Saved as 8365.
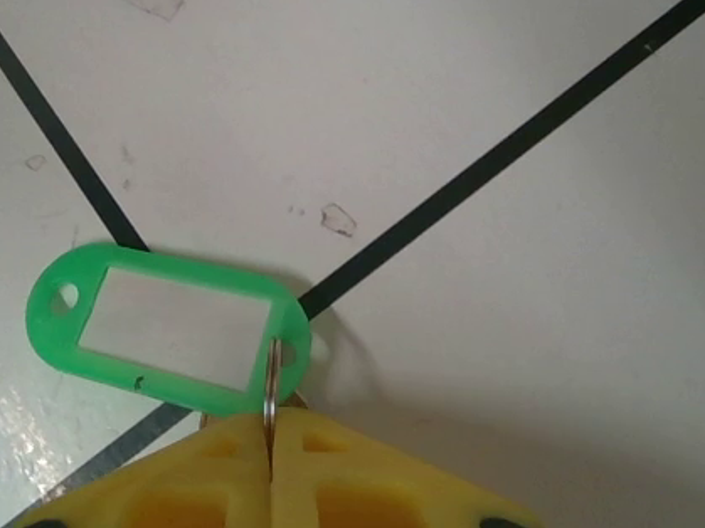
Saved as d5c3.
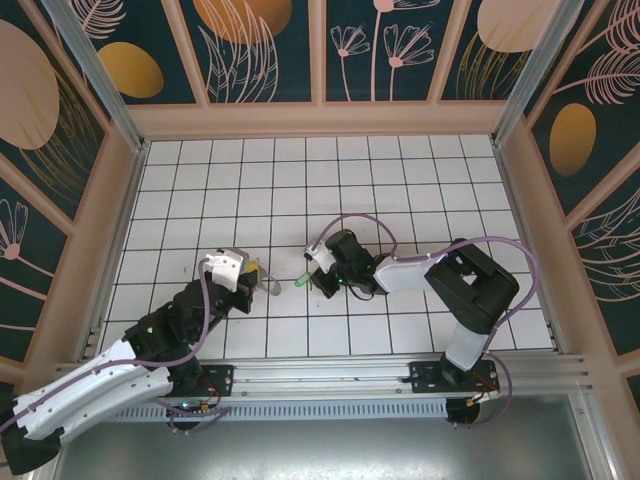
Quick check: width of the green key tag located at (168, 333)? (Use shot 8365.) The green key tag located at (168, 333) is approximately 0.9 inches in width.
